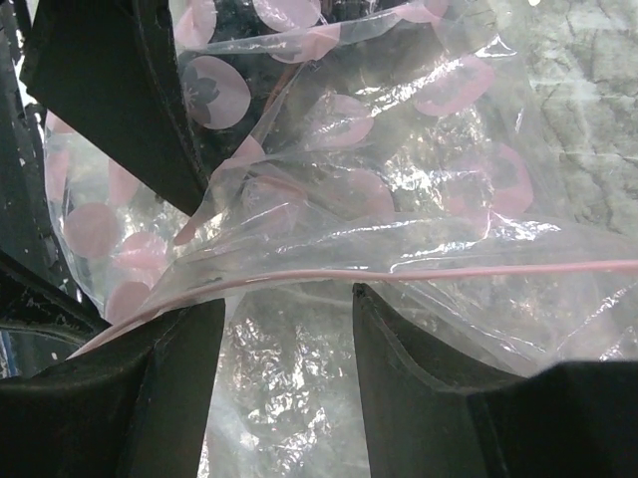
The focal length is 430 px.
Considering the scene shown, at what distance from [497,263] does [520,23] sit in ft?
0.339

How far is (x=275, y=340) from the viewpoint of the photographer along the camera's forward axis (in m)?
0.216

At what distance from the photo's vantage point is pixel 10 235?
0.256 meters

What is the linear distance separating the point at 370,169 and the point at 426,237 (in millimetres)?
38

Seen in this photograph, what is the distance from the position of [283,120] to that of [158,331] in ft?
0.330

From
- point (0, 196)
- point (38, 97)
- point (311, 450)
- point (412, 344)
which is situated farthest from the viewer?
point (0, 196)

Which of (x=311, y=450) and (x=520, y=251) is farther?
(x=311, y=450)

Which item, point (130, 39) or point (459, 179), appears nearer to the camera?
point (130, 39)

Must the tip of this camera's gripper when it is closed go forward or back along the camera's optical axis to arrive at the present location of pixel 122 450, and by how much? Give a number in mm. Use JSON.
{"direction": "back", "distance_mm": 84}

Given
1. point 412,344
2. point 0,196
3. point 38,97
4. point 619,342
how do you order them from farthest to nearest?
point 0,196 → point 619,342 → point 38,97 → point 412,344

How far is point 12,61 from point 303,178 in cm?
21.7

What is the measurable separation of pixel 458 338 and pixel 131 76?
0.164m

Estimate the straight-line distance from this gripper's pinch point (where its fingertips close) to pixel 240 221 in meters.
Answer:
0.032

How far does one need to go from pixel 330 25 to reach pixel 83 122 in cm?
9.7

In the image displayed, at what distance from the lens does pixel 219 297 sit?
135 millimetres

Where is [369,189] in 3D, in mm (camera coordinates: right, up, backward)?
(20, 20, -177)

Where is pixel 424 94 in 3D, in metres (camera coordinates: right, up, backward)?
(0.045, 0.062, -0.187)

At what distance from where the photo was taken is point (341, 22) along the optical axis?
6.70 inches

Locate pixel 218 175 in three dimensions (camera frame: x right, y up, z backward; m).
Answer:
(-0.037, 0.024, -0.160)

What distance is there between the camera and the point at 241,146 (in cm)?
16.2

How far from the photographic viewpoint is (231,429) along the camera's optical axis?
223mm

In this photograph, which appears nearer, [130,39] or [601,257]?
[130,39]

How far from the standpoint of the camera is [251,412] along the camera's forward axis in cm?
22.0

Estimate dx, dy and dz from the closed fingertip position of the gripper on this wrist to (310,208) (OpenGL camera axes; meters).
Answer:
(0.008, 0.030, -0.017)

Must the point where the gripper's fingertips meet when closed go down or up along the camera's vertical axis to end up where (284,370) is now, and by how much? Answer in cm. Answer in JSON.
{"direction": "down", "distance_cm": 4.8}

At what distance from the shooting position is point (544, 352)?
187 mm

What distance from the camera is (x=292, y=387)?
214 millimetres
